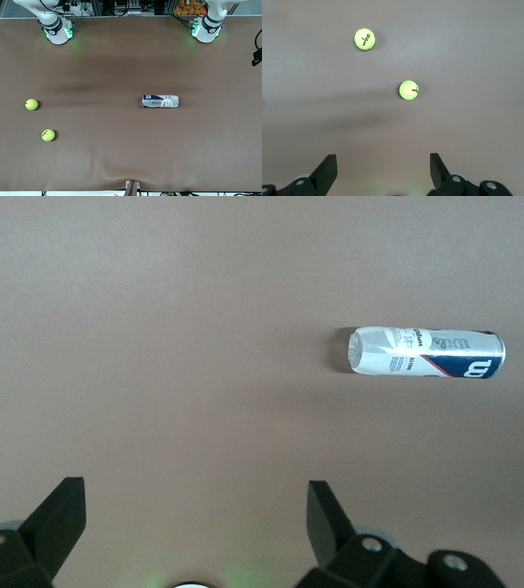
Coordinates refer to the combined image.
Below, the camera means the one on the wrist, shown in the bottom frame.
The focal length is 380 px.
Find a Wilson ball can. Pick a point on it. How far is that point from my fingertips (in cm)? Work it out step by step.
Where the fingertips would meet: at (196, 501), depth ≈ 16.4 cm
Wilson ball can: at (425, 354), depth ≈ 55.2 cm
Forward = object depth - fingertip depth = 55.2 - 16.4 = 38.8 cm
Right of the fingertips ≈ 31.0 cm
Down from the fingertips ≈ -6.8 cm
Straight-line distance = √(forward² + right² + down²) = √(38.8² + 31.0² + (-6.8)²) = 50.1 cm
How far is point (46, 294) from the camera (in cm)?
59.7
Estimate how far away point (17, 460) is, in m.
0.65
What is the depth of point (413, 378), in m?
0.64
